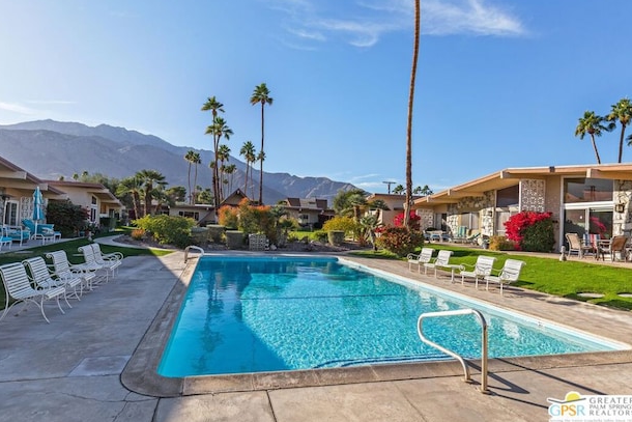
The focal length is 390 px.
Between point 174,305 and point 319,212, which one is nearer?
point 174,305

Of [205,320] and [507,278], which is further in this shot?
[507,278]

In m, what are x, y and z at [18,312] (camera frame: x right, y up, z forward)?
(-4.99, -1.70, 6.42)

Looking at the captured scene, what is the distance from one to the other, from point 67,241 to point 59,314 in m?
17.4

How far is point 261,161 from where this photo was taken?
161 ft

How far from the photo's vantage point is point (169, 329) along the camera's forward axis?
19.2 feet

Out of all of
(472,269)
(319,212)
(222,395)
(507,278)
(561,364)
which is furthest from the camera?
(319,212)

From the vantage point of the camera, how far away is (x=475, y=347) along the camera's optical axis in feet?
22.2

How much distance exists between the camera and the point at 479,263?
11271 millimetres

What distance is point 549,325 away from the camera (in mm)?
7224

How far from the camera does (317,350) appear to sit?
650 cm

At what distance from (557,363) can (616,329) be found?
2.75 metres

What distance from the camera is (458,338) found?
7262 mm

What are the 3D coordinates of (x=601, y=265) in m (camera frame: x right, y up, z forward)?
(9.48, -1.82, 13.00)

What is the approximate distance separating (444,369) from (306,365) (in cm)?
222

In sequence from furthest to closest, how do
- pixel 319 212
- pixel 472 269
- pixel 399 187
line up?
pixel 399 187 → pixel 319 212 → pixel 472 269

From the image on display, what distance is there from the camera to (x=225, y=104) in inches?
1782

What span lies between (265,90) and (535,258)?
35141 millimetres

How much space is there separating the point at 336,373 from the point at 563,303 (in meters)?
7.27

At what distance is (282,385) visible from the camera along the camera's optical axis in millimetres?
3954

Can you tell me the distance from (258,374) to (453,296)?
733 cm

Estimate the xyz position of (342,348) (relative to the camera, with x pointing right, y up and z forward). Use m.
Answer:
(0.45, -2.34, 6.61)
